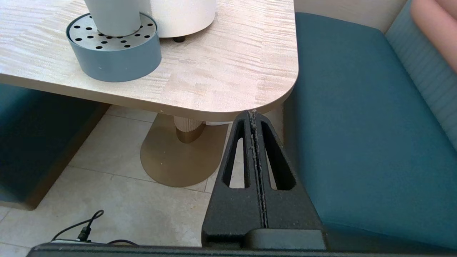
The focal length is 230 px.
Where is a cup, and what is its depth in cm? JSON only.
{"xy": [112, 18], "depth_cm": 29.7}
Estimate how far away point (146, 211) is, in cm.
91.2
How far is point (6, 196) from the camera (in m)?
0.784
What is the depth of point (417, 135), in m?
0.725
